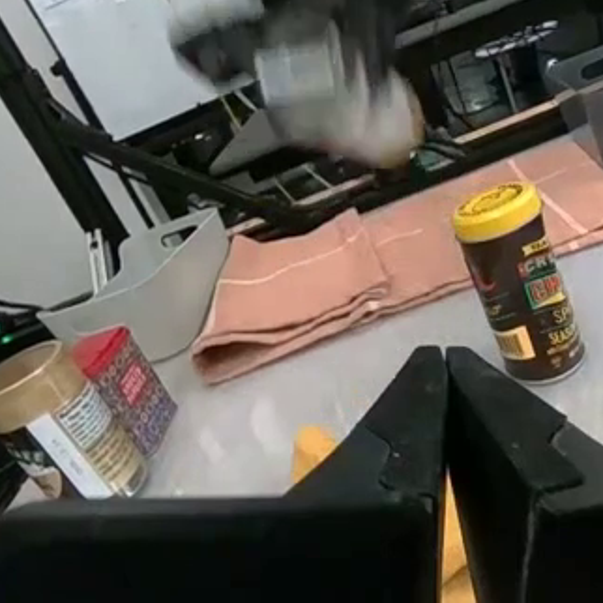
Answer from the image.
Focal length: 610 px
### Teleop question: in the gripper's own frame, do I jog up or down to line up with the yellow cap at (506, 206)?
The gripper should go down.

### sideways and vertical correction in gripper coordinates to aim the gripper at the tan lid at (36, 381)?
The gripper should go 22.1 centimetres to the left and 13.2 centimetres down.

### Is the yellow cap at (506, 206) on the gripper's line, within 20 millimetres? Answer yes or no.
No.

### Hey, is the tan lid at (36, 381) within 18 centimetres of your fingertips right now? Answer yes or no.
No.

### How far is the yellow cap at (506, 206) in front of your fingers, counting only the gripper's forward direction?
The yellow cap at (506, 206) is 21.4 centimetres ahead.

